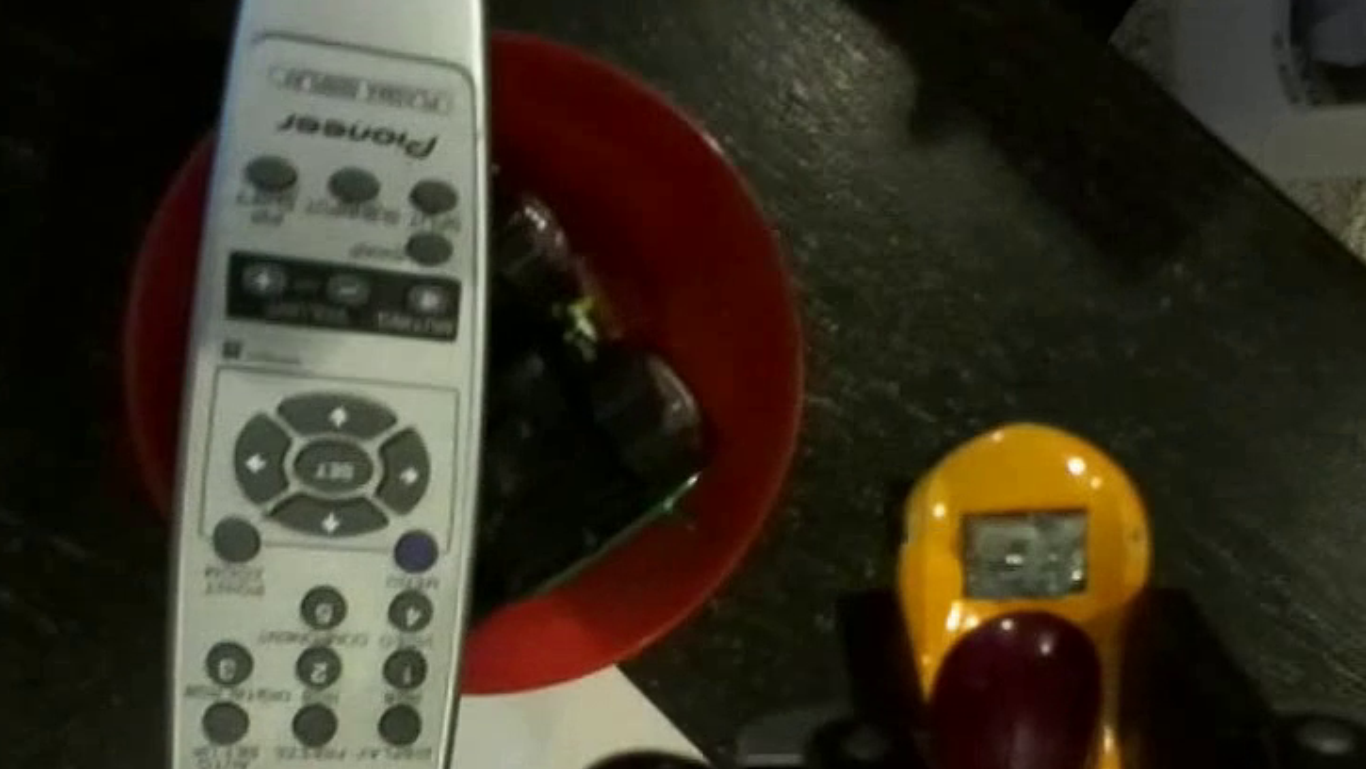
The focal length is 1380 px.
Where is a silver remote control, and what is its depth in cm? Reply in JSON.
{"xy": [340, 293], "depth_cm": 21.5}
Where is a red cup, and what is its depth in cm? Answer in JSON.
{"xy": [600, 147], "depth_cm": 25.9}
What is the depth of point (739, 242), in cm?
26.7
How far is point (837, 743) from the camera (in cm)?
12.8
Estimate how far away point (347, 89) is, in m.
0.21
